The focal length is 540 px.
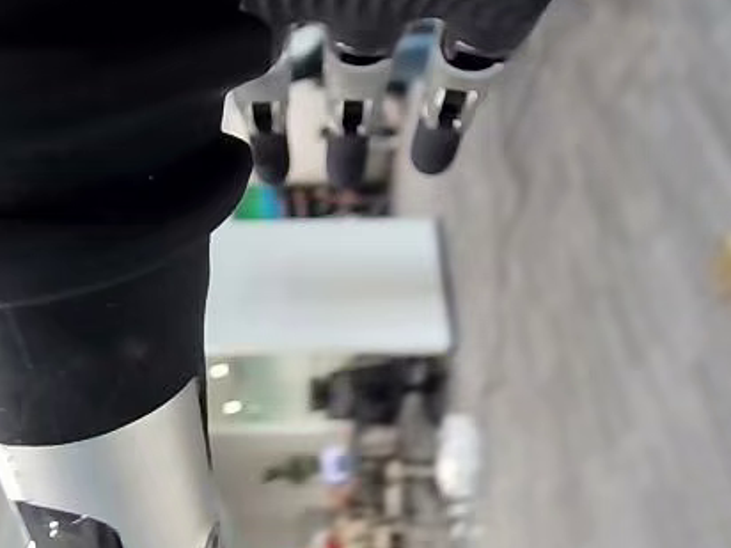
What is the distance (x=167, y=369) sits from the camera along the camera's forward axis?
0.09 m

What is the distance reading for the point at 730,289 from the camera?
43.10 inches

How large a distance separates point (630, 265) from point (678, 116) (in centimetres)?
40.9

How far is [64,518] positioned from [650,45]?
155.8cm

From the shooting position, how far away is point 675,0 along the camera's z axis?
3.966 ft

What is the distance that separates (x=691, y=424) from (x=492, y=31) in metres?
1.41

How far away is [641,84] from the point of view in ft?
4.49

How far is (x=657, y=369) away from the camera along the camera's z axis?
4.498 ft

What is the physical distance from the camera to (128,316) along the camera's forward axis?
7.5 cm

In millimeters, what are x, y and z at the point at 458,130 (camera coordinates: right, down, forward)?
(35, -54, 200)

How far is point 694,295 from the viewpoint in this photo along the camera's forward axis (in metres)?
1.21

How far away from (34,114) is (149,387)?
0.168ft

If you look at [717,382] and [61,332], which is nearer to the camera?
[61,332]

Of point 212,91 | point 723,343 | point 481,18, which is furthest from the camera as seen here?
point 723,343

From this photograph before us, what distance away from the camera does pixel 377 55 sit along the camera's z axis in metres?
0.10

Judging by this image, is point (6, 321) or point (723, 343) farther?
point (723, 343)

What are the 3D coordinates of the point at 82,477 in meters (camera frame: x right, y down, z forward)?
(-0.048, 0.035, 0.092)

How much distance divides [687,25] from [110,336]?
4.701ft

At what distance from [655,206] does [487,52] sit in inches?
56.07

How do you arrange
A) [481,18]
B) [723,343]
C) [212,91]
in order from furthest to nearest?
[723,343], [481,18], [212,91]

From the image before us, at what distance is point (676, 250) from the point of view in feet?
4.16

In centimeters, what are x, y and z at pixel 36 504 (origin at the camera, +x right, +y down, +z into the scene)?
(-5.9, 4.1, 9.6)

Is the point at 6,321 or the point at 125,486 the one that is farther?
the point at 125,486
